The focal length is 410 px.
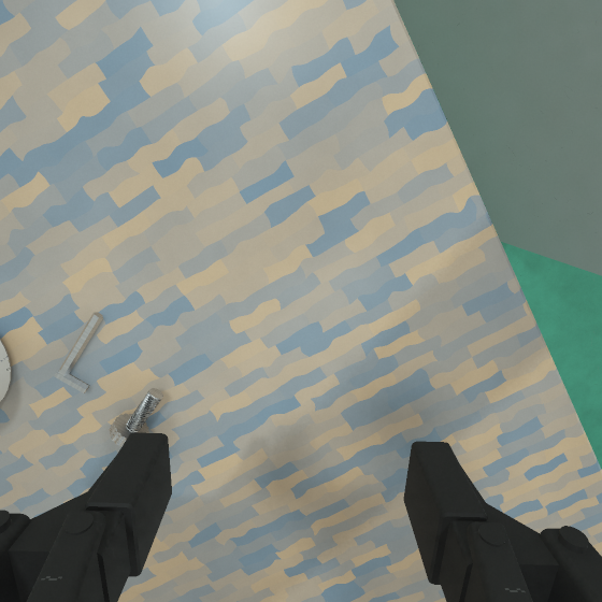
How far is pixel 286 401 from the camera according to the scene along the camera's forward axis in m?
0.279

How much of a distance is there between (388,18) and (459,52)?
0.605m

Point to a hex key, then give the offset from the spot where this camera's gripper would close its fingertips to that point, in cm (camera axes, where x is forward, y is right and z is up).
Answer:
[76,354], offset (15.6, -14.0, 0.9)

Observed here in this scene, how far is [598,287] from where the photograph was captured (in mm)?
1016

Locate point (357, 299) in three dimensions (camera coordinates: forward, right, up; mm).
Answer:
(258, 35, 1)

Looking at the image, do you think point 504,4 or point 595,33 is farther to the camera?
point 504,4

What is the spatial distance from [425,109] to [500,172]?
666mm

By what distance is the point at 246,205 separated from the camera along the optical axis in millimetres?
240

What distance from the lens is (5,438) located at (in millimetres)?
286

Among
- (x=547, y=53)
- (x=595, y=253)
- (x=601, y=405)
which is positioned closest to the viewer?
(x=547, y=53)

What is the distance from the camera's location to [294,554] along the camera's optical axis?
12.58 inches

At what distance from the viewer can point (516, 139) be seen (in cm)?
67.7

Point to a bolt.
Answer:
(135,420)

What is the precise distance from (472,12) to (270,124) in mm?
570

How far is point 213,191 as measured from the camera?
0.238 meters

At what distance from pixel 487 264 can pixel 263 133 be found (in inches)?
6.08

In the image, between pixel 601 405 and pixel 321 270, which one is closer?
pixel 321 270

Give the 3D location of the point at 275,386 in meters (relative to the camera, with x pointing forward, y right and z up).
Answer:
(0.276, -0.017, -0.057)

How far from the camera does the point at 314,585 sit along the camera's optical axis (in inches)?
12.97
